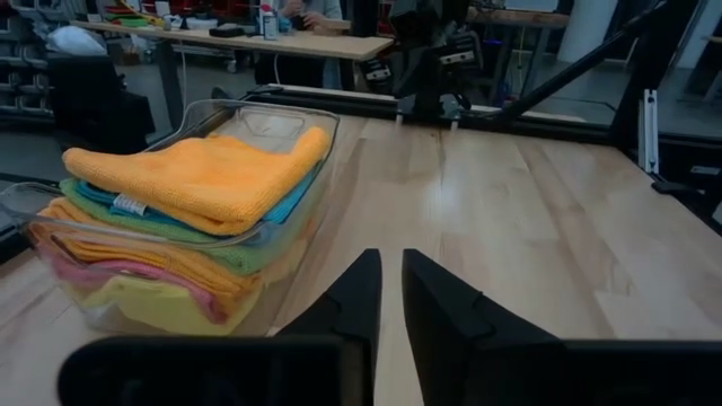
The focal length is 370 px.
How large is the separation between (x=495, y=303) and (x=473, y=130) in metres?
0.701

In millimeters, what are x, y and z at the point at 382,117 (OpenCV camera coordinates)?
(39, -184, 753)

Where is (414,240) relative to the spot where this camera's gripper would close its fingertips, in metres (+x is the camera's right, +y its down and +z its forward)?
(0.043, 0.017, 0.278)

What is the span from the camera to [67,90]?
6.961 feet

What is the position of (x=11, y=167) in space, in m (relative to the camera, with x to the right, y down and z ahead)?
(-2.355, -0.265, 2.418)

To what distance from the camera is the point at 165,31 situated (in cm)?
223.5

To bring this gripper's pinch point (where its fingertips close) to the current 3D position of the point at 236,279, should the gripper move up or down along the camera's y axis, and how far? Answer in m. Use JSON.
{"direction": "down", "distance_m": 0.027}

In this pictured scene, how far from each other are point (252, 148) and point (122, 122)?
2.426m

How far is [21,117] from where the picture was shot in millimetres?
2823

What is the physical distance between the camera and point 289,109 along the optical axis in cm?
73.4

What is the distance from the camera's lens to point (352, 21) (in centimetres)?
279.0

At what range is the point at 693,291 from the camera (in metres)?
0.348

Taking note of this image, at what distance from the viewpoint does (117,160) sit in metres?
0.256

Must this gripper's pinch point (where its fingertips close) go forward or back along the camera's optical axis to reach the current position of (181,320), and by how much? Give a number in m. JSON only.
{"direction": "forward", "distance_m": 0.134}

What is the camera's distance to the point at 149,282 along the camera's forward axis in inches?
8.88

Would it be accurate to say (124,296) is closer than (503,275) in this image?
Yes

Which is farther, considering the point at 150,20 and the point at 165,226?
the point at 150,20

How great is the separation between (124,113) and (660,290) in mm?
2757

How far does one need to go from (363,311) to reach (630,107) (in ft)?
2.618

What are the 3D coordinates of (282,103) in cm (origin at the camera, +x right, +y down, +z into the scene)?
(-17.3, -22.1, 77.6)

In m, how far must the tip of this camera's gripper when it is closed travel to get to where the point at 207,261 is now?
0.159

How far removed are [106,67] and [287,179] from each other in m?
2.488

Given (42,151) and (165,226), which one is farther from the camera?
(42,151)

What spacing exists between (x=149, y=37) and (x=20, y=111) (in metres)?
1.484

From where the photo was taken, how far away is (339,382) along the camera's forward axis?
0.117 feet

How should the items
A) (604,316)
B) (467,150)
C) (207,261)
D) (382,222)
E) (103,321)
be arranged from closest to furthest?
(207,261) → (103,321) → (604,316) → (382,222) → (467,150)

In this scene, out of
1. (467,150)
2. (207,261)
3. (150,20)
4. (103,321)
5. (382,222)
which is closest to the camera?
(207,261)
